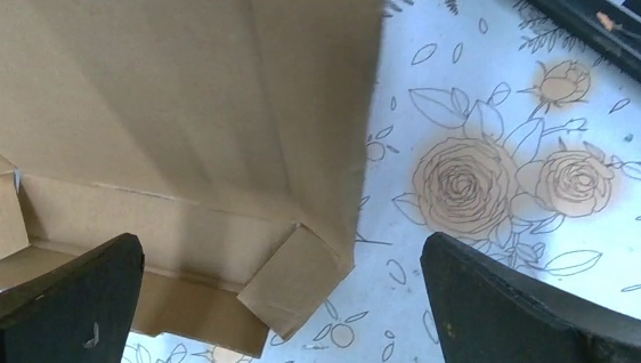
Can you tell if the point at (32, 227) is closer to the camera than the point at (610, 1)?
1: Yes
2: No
2
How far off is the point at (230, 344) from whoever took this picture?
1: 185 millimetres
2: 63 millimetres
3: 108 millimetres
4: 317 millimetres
1
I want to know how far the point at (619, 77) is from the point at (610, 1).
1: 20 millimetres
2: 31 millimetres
2
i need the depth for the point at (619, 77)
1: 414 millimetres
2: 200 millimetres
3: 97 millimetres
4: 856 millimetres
2
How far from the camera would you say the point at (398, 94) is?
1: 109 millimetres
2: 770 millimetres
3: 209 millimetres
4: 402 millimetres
3
